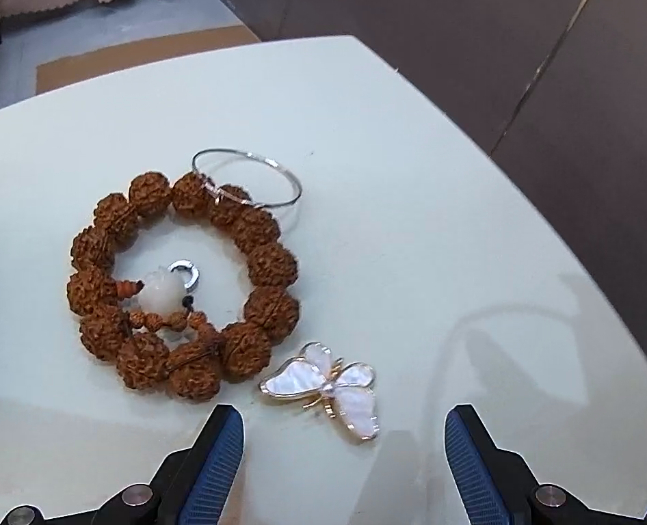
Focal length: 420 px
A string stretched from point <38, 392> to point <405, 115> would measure 23cm.
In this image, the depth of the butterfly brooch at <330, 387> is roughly 14cm.
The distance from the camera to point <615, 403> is 15cm.
